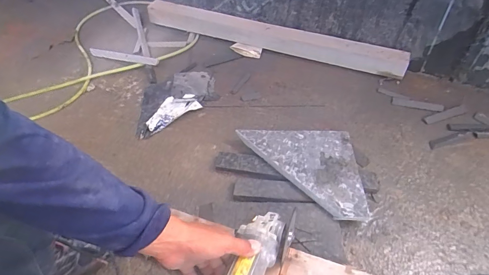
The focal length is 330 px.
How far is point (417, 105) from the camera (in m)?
0.922
